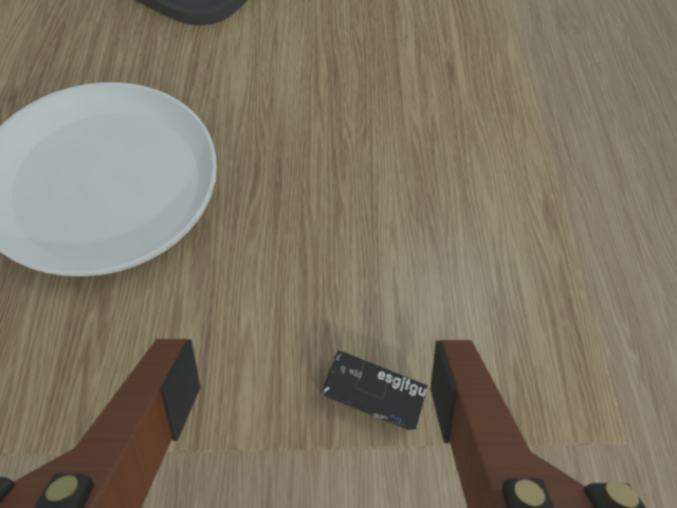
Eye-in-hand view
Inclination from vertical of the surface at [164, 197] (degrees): 90°
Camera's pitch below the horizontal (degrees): 65°
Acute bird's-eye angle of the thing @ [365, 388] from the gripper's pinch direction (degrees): 20°
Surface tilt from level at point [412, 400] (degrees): 0°
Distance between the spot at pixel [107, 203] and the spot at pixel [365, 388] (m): 0.250 m
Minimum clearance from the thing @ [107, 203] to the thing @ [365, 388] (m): 0.145 m
